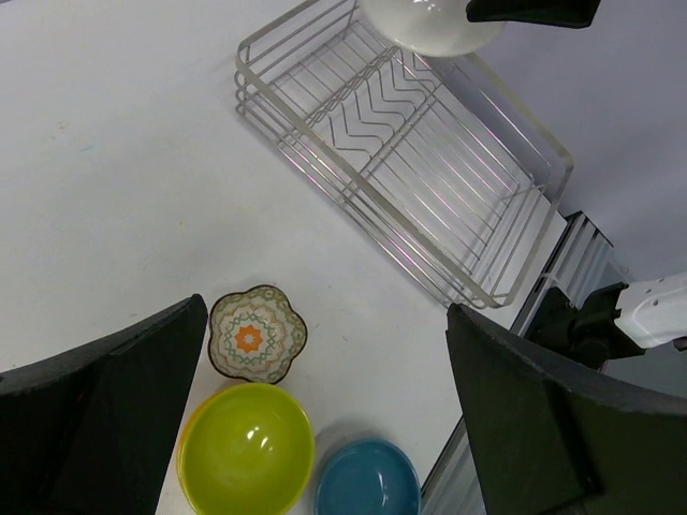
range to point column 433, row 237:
58.8 cm
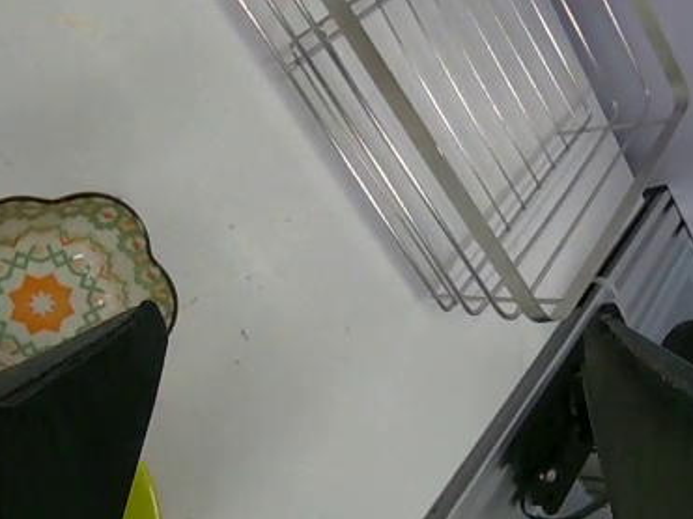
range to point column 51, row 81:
37.8 cm
